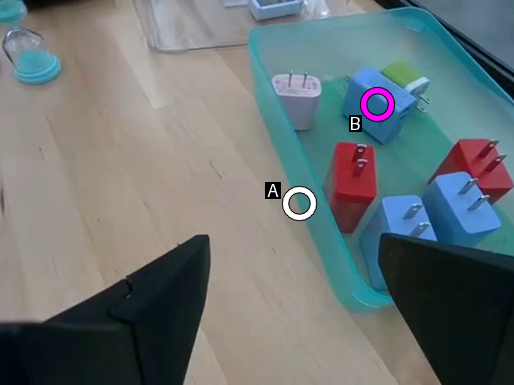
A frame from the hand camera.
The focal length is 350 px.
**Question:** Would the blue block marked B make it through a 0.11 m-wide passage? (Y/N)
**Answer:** Y

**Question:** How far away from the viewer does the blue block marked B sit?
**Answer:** 0.305 m

